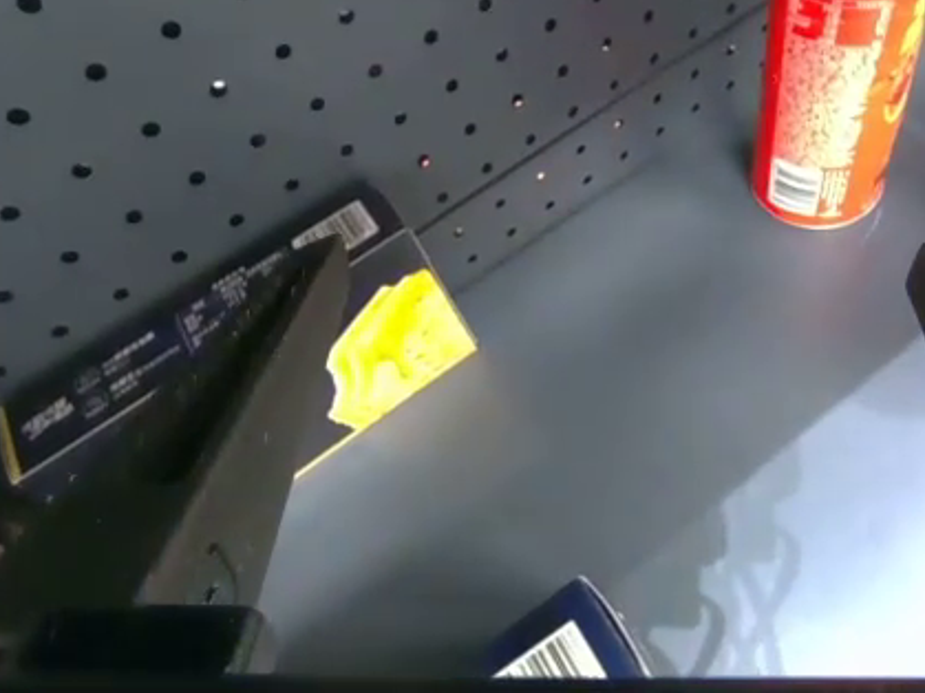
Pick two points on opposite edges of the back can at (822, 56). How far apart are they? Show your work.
True size ≈ 5.7 cm
Opposite edges: (765, 51), (915, 66)
Apparent size = √((915 - 765)² + (66 - 51)²) = 151 px
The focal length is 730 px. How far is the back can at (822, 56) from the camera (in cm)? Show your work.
Distance = focal length · true size / apparent size = 730 · 5.7 / 151 = 27.6 cm
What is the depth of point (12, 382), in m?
0.262
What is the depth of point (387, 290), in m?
0.287
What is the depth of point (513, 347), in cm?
35.8
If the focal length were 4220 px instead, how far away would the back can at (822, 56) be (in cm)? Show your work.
Distance = focal length · true size / apparent size = 4220 · 5.7 / 151 = 159.3 cm
